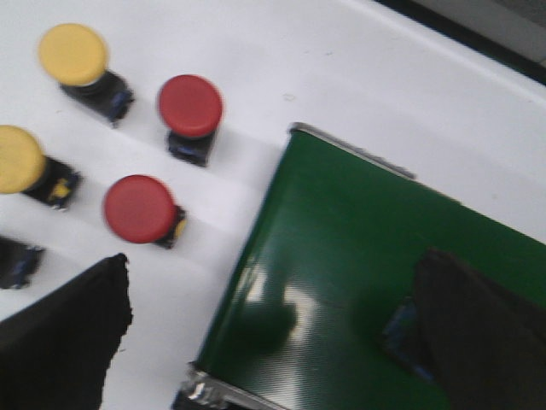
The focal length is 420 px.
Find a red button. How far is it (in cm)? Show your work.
Position in the image: (190, 102)
Edge pixels: (159, 106), (222, 106)
Size in pixels = 222 - 159 = 63 px
True size ≈ 3.6 cm
Depth = focal length × true size / size in pixels = 420 × 3.6 / 63 = 24.0 cm
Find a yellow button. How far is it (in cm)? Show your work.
Position in the image: (72, 53)
Edge pixels: (49, 30), (97, 78)
Size in pixels = √((97 - 49)² + (78 - 30)²) = 68 px
True size ≈ 3.7 cm
Depth = focal length × true size / size in pixels = 420 × 3.7 / 68 = 22.9 cm
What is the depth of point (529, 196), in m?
0.344
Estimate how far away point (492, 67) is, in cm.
36.5
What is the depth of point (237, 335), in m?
0.224
